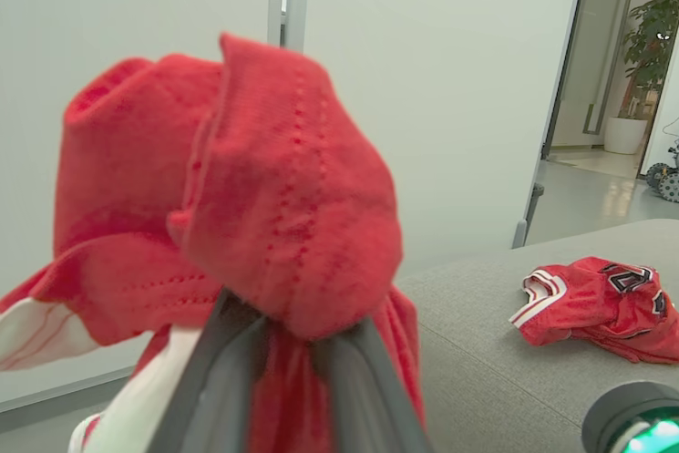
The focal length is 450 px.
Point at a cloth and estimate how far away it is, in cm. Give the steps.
Location: (597, 299)
Endpoints: (599, 345), (613, 262)
Span in the image = sqrt((613 - 599)**2 + (345 - 262)**2) = 84 px
Physical span ~ 9.7 cm
Distance from the camera = focal length * physical span / span in the image = 450 * 9.7 / 84 = 52.0 cm
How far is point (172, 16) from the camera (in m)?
0.731
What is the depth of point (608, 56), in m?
4.107
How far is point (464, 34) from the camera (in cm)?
110.4
